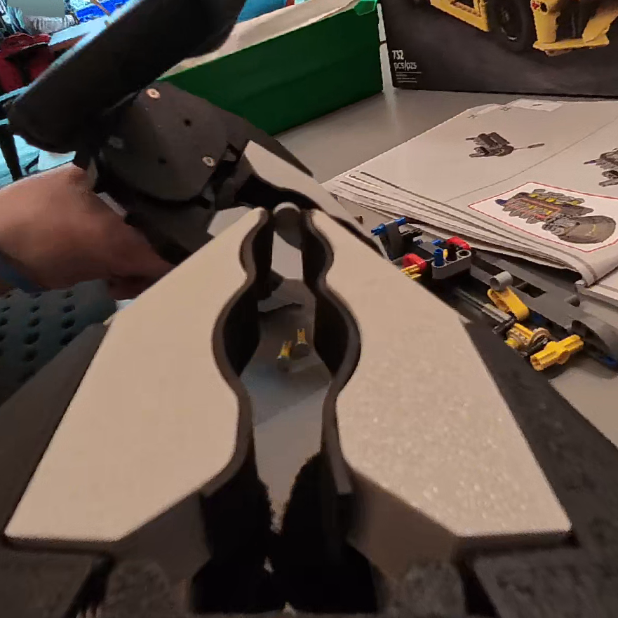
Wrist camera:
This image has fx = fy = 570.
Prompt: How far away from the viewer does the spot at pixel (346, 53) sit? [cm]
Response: 62.1cm

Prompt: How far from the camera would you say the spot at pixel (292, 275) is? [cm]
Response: 26.3cm

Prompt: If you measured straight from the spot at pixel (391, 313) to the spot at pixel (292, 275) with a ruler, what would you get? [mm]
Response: 167mm

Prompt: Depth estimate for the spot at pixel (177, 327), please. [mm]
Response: 94mm

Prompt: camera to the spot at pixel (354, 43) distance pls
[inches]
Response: 24.4in

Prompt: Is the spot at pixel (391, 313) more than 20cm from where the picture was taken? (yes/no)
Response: No

